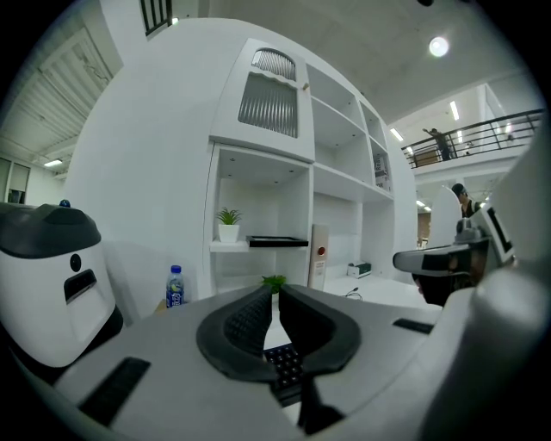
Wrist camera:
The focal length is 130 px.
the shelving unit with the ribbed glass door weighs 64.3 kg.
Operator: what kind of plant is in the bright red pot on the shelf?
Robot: the pot on the shelf is actually white, and it holds a small spiky green plant.
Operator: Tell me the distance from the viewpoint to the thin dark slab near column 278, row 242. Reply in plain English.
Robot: Roughly 0.308 m from the viewpoint.
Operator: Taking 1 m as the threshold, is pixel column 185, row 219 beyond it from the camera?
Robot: no
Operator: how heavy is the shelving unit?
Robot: 64.3 kg
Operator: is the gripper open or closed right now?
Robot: slightly open
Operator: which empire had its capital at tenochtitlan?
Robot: the aztec empire
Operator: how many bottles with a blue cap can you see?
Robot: there's just one bottle with a blue cap.
